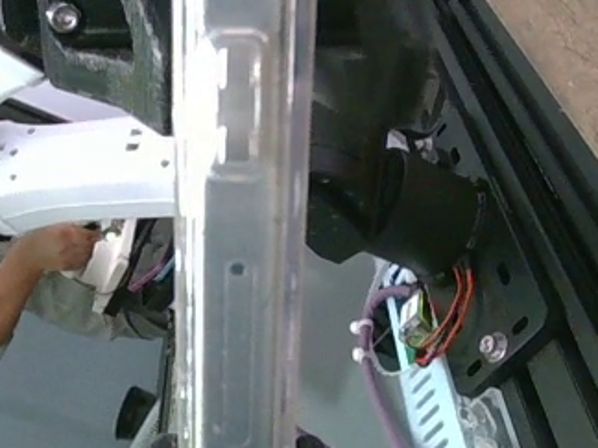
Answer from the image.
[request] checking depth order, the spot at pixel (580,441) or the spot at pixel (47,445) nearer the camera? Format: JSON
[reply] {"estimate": "spot at pixel (580,441)"}
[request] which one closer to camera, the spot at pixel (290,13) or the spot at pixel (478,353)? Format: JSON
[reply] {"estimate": "spot at pixel (290,13)"}
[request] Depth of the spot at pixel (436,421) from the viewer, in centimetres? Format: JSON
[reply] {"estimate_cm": 40.4}
